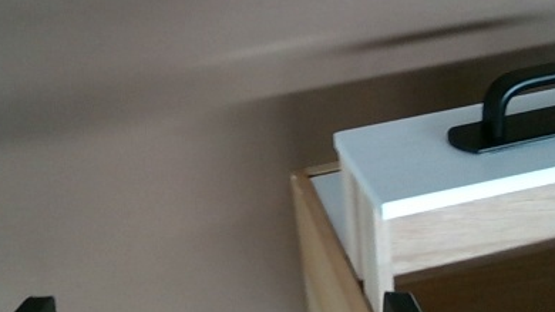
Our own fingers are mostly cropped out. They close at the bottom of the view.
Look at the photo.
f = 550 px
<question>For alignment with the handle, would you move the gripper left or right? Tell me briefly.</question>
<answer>For the handle, it's right.</answer>
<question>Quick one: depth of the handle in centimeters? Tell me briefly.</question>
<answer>The handle sits about 29.2 cm away.</answer>
